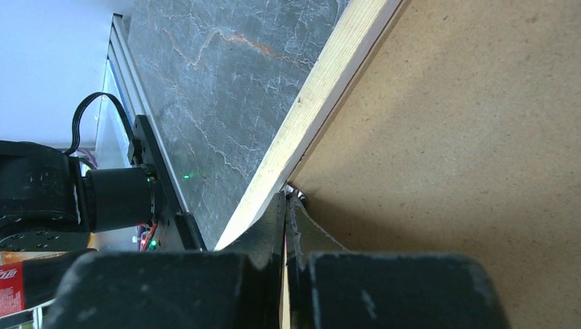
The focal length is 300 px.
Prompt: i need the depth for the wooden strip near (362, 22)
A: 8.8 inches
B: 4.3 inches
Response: B: 4.3 inches

